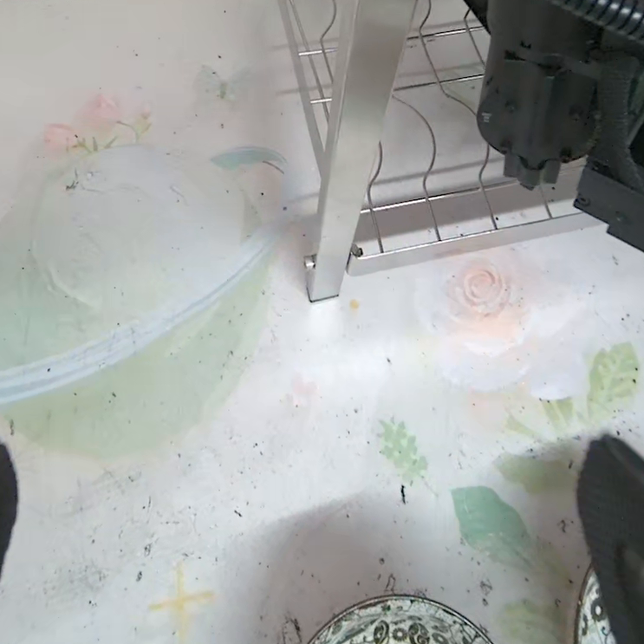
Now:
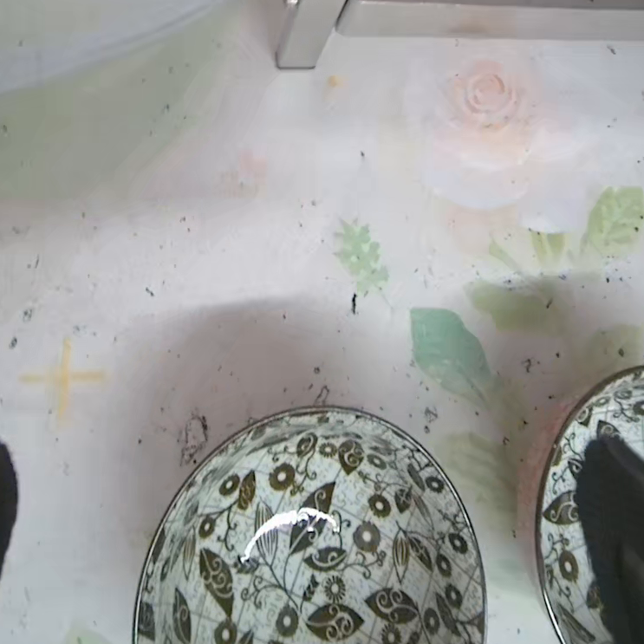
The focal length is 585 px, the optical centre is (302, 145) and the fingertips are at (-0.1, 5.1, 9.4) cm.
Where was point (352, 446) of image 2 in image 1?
[418, 628]
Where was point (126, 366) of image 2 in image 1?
[228, 582]
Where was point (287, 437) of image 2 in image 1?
[363, 628]
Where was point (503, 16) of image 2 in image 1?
[473, 233]
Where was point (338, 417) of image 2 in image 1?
[397, 603]
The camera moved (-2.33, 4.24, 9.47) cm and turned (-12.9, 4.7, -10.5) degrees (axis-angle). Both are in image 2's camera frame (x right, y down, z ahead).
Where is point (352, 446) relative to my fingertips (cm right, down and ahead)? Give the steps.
Same point in image 1: (418, 628)
Lens distortion: small, but non-square pixels can throw off triangulation
Depth by eye ≈ 23.1 cm
Right of the camera ≈ 2.0 cm
Down from the camera ≈ 11.2 cm
Offset = (right, down, depth) - fingertips = (2.0, 11.2, 23.1) - (-0.1, 5.1, 9.4) = (2.1, 6.1, 13.7) cm
If I closed now, would that point be between the fingertips? no
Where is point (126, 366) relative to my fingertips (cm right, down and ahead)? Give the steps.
Same point in image 1: (228, 582)
Lens distortion: small, but non-square pixels can throw off triangulation
Depth by eye ≈ 25.1 cm
Right of the camera ≈ -7.5 cm
Down from the camera ≈ 8.9 cm
Offset = (right, down, depth) - fingertips = (-7.5, 8.9, 25.1) - (-0.1, 5.1, 9.4) = (-7.4, 3.8, 15.7) cm
If I closed now, would that point be between the fingertips? no
